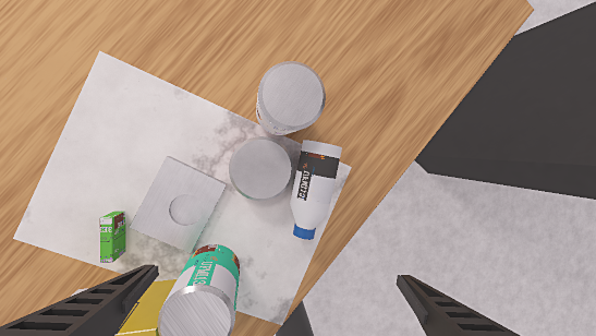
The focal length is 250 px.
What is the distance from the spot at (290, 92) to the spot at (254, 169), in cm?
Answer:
12
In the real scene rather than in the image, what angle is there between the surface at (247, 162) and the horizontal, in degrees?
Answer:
0
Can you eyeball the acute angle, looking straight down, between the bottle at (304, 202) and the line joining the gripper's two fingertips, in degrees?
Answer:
81
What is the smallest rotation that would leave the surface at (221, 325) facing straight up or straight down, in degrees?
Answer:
0
